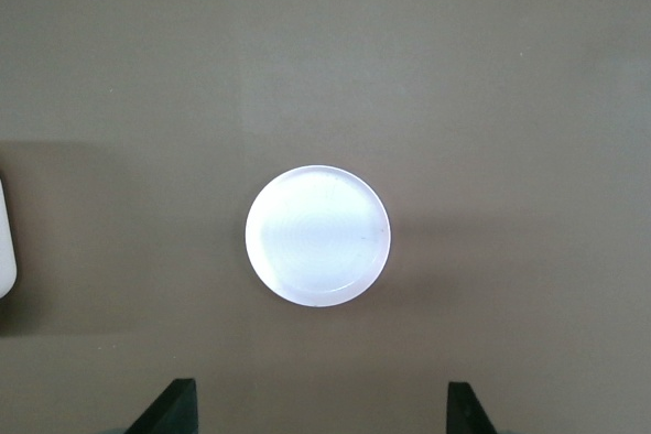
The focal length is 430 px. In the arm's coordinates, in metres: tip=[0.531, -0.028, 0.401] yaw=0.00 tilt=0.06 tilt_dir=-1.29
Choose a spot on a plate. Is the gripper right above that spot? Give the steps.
Plate: at (316, 229)
Where the gripper would land: (338, 228)
Offset right in the picture: about -0.028 m
Offset up in the picture: about -0.001 m
Picture right, in the arm's axes = (cos(yaw), sin(yaw)) = (cos(0.00), sin(0.00)) = (1.000, 0.000)
Picture up, in the arm's axes = (-sin(yaw), cos(yaw)) = (0.000, 1.000)
Move = offset right * picture right + offset up * picture up = -0.028 * (1.000, 0.000) + (-0.001) * (0.000, 1.000) = (-0.028, -0.001) m
Goal = tip + move = (0.531, -0.028) + (-0.028, -0.001) = (0.503, -0.029) m
Length of the move = sqrt((-0.028)^2 + (-0.001)^2) = 0.028 m
Lined up (within 0.02 m)? 0.028 >= 0.02, so no
